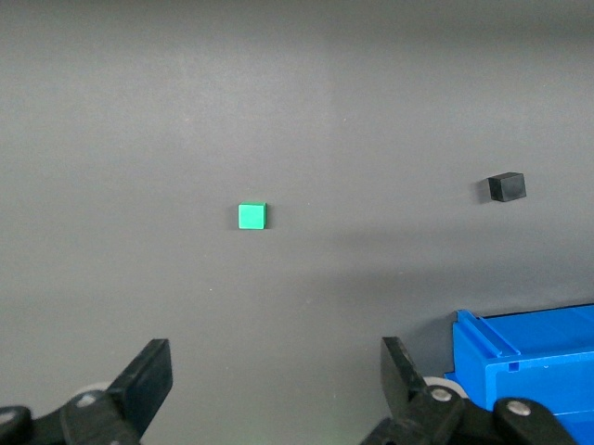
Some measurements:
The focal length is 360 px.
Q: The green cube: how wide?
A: 0.038 m.
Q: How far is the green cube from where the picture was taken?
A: 0.526 m.
